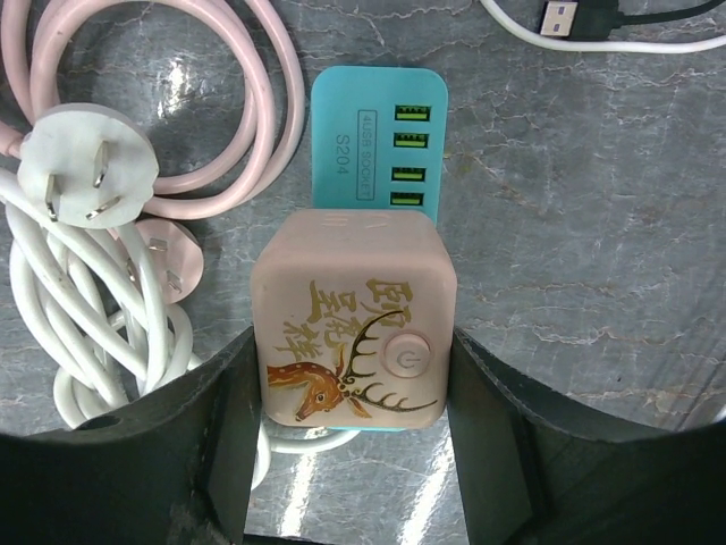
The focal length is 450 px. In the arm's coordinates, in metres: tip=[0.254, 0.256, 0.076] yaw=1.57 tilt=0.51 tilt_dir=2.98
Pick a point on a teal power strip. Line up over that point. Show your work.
Teal power strip: at (379, 118)
Spot straight below the gripper: (355, 335)
Gap right in the image ≈ 0.013 m
Gap up in the image ≈ 0.068 m
Image right, in the arm's axes = (cos(yaw), sin(yaw)) = (cos(1.57), sin(1.57)) = (0.001, 1.000)
Image up, in the arm's axes = (-sin(yaw), cos(yaw)) = (-1.000, 0.001)
Move = gap right * image right + gap up * image up = 0.013 * (0.001, 1.000) + 0.068 * (-1.000, 0.001) = (-0.068, 0.013) m
Goal = tip + move = (0.254, 0.256) + (-0.068, 0.013) = (0.186, 0.269) m
Distance to move = sqrt((-0.068)^2 + 0.013^2) = 0.069 m
Already lined up (within 0.02 m)? 0.069 >= 0.02, so no
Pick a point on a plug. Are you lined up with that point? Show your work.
Plug: at (89, 167)
Spot straight below the gripper: (355, 335)
Gap right in the image ≈ -0.073 m
Gap up in the image ≈ 0.057 m
Image right, in the arm's axes = (cos(yaw), sin(yaw)) = (cos(1.57), sin(1.57)) = (0.001, 1.000)
Image up, in the arm's axes = (-sin(yaw), cos(yaw)) = (-1.000, 0.001)
Move = gap right * image right + gap up * image up = -0.073 * (0.001, 1.000) + 0.057 * (-1.000, 0.001) = (-0.057, -0.073) m
Goal = tip + move = (0.254, 0.256) + (-0.057, -0.073) = (0.197, 0.183) m
Distance to move = sqrt((-0.057)^2 + (-0.073)^2) = 0.093 m
Lined up (within 0.02 m)? 0.093 >= 0.02, so no
